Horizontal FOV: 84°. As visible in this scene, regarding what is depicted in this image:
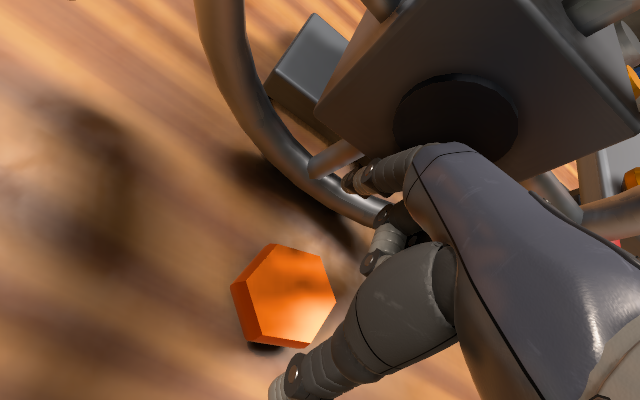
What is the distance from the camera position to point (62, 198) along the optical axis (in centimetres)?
20.0

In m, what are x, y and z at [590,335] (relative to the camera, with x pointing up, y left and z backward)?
(-0.023, -0.047, -0.061)

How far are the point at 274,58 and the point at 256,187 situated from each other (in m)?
0.14

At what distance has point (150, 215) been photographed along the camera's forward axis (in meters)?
0.22

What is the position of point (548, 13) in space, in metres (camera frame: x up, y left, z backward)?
(0.063, -0.078, -0.120)

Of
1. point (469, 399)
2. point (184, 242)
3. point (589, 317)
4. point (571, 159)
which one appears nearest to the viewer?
point (589, 317)

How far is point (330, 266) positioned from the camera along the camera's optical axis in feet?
0.91

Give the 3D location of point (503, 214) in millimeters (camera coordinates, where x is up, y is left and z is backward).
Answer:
(-4, -46, -89)

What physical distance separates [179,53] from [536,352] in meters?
0.29

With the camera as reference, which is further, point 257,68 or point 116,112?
point 257,68

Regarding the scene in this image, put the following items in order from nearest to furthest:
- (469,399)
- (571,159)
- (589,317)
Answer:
(589,317)
(571,159)
(469,399)

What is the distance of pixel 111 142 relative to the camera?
0.23 meters

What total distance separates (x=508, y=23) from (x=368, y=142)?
8.1 cm

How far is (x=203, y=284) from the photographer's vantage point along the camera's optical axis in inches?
8.81

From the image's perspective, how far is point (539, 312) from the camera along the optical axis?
68mm

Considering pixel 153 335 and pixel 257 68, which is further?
pixel 257 68

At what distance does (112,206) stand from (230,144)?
9.3 centimetres

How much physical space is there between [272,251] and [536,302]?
17.1 cm

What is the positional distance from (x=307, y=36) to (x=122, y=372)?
28.6cm

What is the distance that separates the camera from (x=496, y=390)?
0.237 feet

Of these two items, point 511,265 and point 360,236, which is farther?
point 360,236

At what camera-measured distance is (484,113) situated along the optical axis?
144mm

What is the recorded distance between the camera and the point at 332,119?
180 millimetres
